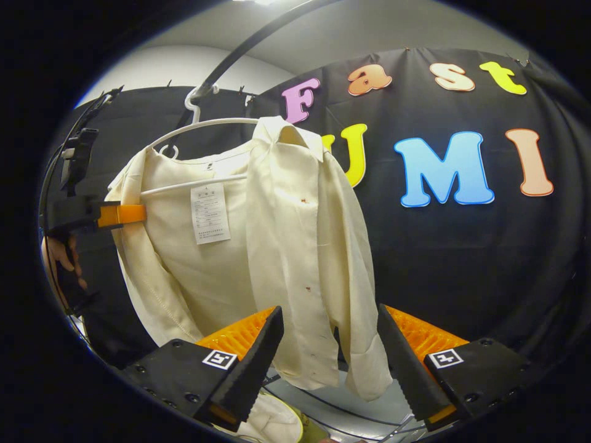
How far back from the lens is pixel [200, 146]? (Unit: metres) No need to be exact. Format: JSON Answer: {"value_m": 1.08}
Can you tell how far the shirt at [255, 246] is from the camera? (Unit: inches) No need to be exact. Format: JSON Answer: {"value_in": 10}
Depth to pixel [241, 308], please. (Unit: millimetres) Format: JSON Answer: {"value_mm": 287}
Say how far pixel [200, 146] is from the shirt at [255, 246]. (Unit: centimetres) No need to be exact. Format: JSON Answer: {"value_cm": 117}
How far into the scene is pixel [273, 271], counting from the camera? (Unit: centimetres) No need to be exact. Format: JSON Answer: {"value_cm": 24}
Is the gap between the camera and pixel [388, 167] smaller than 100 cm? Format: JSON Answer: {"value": true}
